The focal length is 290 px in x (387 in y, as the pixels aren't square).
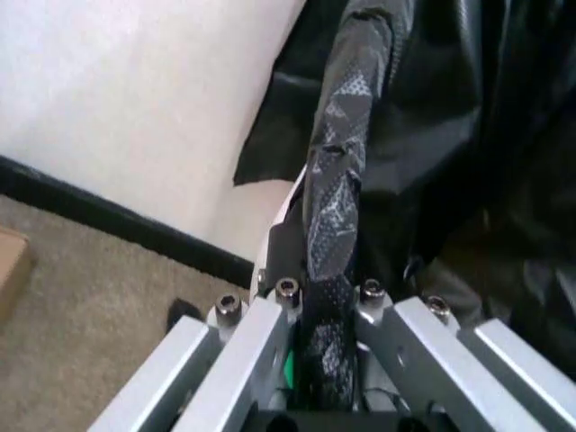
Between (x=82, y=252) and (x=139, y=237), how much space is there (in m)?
0.075

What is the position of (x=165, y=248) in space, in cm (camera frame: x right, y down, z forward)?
(-19.6, 3.7, 47.3)

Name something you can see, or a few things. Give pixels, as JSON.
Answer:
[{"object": "garbage bag", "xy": [337, 188]}]

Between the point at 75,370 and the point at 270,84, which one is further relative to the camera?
the point at 75,370

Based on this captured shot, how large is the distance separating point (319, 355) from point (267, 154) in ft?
0.813

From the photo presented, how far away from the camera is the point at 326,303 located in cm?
8.9

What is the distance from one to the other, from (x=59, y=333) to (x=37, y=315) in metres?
0.030

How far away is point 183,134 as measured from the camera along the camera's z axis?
366 millimetres

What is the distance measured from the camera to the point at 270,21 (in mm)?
303

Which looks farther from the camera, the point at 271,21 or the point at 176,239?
the point at 176,239

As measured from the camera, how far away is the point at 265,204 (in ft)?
1.439

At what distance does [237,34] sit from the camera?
1.007 feet

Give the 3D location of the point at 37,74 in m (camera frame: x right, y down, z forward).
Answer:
(-0.269, -0.117, 0.313)

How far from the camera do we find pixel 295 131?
0.312 metres

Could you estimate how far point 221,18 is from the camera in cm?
29.7

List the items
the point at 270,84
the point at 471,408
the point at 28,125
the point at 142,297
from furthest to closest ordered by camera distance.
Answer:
the point at 142,297 → the point at 28,125 → the point at 270,84 → the point at 471,408

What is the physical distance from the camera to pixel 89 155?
1.228 feet

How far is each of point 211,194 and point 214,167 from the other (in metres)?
0.038
